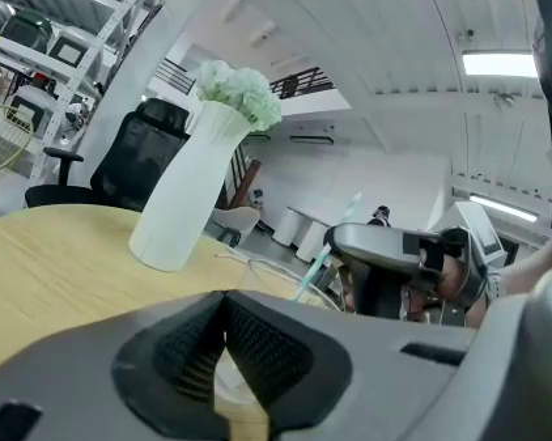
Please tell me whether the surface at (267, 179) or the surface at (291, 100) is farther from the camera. the surface at (267, 179)
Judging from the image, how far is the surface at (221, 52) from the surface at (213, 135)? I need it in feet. 23.3 feet
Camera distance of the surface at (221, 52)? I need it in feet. 15.8 feet
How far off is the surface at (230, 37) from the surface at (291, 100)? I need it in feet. 12.1 feet
